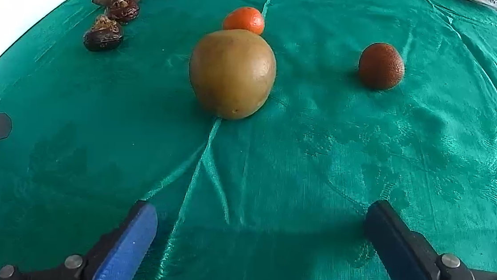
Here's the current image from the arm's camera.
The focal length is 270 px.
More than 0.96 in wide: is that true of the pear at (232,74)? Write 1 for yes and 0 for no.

1

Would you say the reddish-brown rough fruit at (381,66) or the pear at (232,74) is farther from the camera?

reddish-brown rough fruit

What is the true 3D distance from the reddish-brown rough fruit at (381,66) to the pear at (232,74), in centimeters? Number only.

9.7

